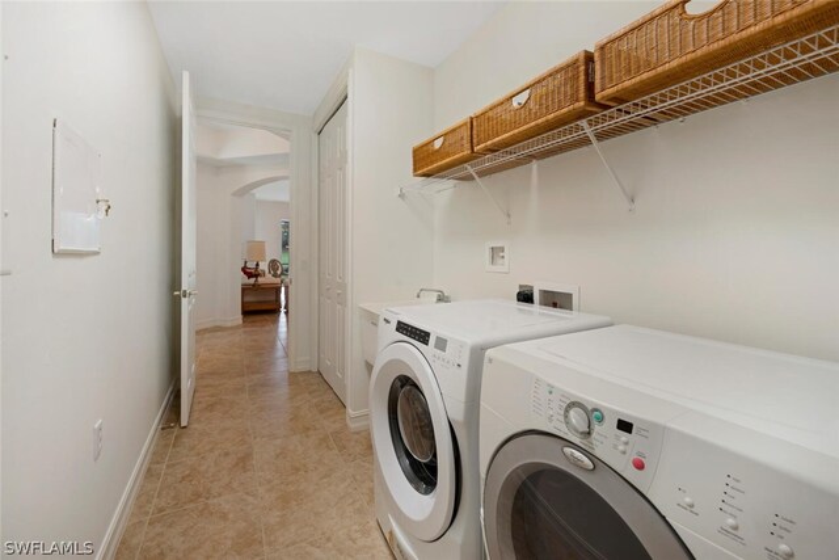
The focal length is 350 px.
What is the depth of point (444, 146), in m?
1.735
